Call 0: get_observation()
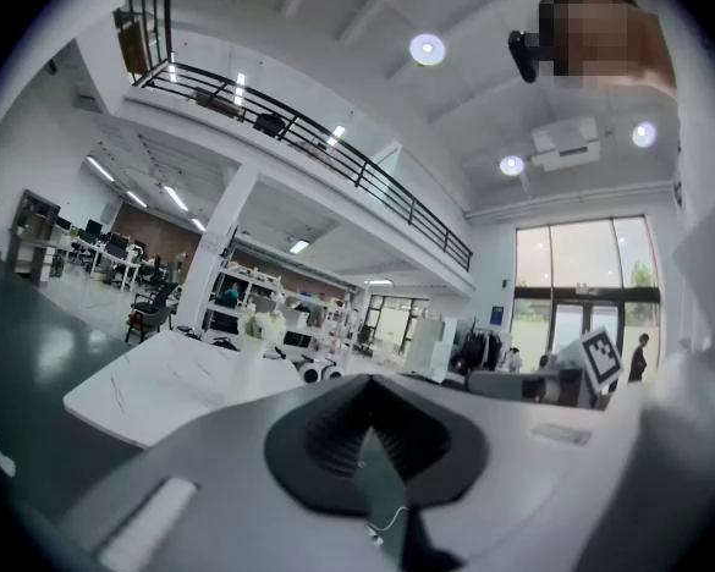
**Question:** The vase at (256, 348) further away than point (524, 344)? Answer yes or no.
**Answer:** No.

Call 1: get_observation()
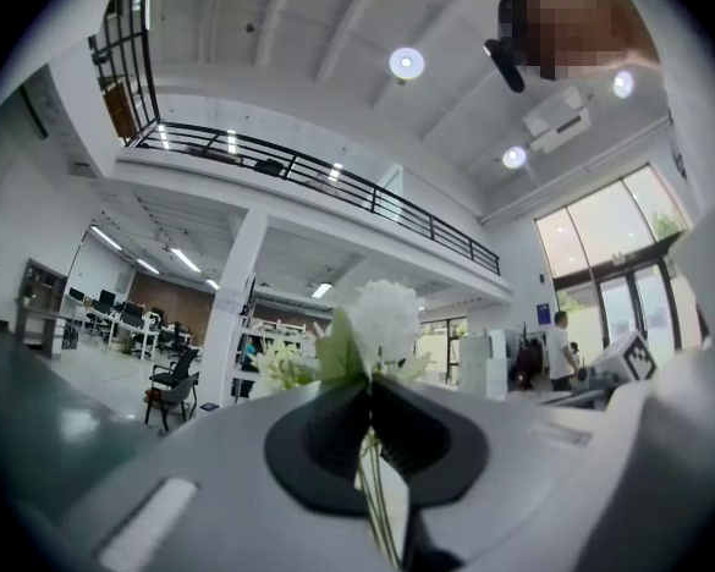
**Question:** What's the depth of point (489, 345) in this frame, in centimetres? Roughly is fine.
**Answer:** It's roughly 373cm from the lens.

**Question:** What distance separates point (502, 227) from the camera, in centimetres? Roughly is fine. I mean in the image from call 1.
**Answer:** Maybe 429cm.

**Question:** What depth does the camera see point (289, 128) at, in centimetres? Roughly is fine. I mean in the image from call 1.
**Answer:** It's roughly 405cm from the lens.

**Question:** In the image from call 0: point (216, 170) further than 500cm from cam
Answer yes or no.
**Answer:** No.

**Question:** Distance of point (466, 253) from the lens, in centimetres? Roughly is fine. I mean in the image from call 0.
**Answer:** I'd say 472cm.

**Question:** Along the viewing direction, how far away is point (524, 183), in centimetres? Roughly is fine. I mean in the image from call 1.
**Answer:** Around 358cm.

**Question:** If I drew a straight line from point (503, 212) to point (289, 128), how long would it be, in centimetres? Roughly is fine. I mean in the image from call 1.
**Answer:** Approximately 626cm.

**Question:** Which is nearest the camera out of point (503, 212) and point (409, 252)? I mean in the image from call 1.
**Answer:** I'd say point (409, 252).

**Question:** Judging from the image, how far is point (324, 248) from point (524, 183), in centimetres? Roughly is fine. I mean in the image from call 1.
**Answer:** ~561cm

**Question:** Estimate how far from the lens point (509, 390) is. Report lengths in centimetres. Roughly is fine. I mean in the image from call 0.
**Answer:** Its depth is about 15cm.

